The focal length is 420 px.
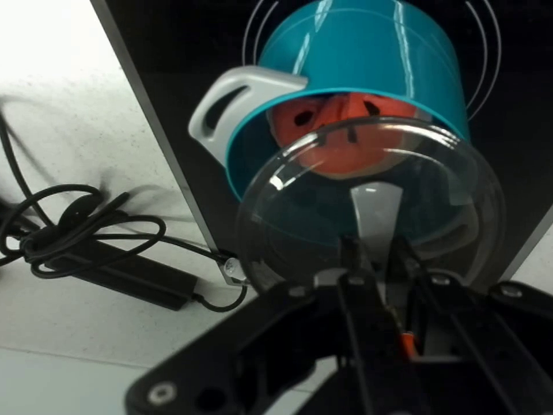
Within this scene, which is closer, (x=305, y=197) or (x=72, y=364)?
(x=305, y=197)

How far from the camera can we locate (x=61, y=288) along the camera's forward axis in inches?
24.13

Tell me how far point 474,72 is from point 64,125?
0.962 ft

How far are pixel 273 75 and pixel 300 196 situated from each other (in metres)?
0.05

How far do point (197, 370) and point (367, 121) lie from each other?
0.10 meters

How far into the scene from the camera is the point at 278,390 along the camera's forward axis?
4.49 inches

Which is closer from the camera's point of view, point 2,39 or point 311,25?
point 311,25

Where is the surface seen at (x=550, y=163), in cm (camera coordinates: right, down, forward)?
(17.7, -2.8, 26.5)

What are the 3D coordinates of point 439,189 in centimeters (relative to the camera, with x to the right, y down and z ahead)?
(6.4, -0.7, 16.4)

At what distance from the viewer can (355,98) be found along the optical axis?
21.3cm

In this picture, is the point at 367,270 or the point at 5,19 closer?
the point at 367,270

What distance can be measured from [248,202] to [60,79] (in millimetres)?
204

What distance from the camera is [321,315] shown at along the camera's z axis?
0.12m

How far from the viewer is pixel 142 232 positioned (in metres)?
0.46

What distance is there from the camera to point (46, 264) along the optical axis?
0.46 m

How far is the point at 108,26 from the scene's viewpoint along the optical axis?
248mm

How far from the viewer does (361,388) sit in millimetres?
76
